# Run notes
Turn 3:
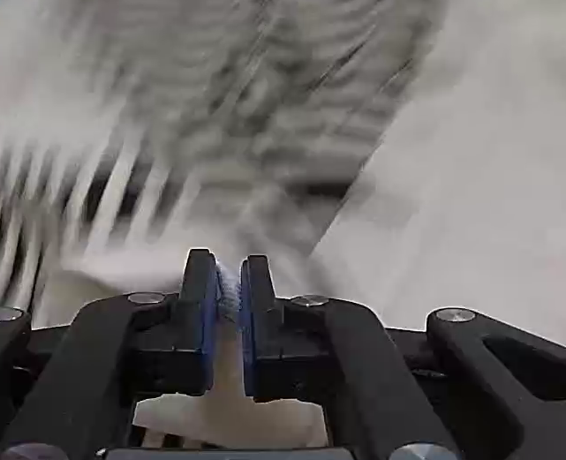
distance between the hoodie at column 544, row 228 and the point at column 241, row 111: 149 millimetres
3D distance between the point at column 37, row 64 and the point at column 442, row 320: 328 millimetres
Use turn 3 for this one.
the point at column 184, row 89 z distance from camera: 321 millimetres
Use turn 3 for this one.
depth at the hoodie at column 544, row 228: 262 millimetres
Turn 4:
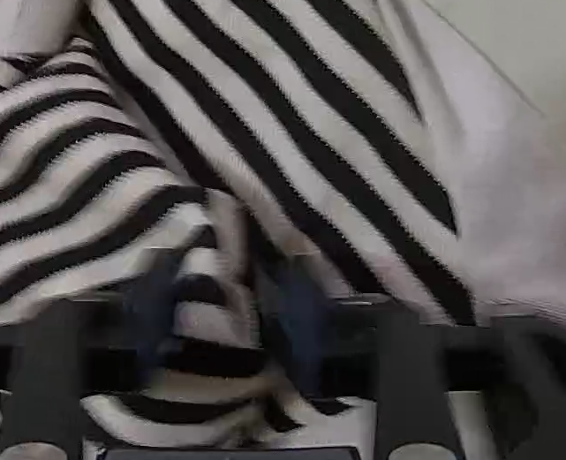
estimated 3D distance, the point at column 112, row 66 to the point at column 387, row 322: 155 millimetres
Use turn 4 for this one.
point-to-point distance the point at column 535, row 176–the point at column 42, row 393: 135 millimetres
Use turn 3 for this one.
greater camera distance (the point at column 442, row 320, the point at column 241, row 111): the point at column 241, row 111
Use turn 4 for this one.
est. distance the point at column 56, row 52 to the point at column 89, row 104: 56 millimetres
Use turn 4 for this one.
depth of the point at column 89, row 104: 172 millimetres
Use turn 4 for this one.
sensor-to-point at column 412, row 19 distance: 191 millimetres
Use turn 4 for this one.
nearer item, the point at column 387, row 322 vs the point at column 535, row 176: the point at column 387, row 322
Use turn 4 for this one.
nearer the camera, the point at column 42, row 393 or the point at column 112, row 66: the point at column 42, row 393
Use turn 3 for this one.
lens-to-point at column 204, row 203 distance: 286 millimetres
